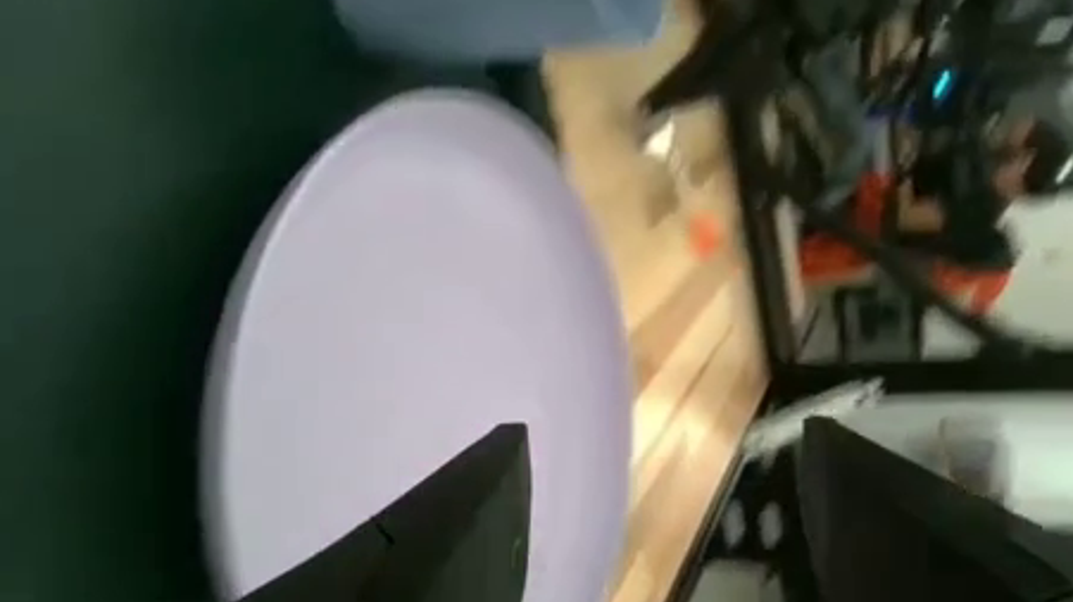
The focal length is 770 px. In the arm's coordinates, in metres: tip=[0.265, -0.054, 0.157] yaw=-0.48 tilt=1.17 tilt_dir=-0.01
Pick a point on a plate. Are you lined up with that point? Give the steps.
Plate: pixel (396, 362)
Where the gripper would land, going straight down: (4, 431)
Offset right in the image ≈ 0.129 m
Offset up in the image ≈ 0.020 m
Image right, in the arm's axes = (cos(yaw), sin(yaw)) = (cos(-0.48), sin(-0.48)) = (0.887, -0.462)
Image up, in the arm's axes = (-sin(yaw), cos(yaw)) = (0.462, 0.887)
Move = offset right · image right + offset up · image up = 0.129 · (0.887, -0.462) + 0.020 · (0.462, 0.887) = (0.124, -0.042) m
New position = tip + move = (0.265, -0.054) + (0.124, -0.042) = (0.389, -0.096) m
Length of the move = √(0.124² + (-0.042)²) = 0.131 m
Lined up (within 0.02 m)? 0.131 ≥ 0.02, so no
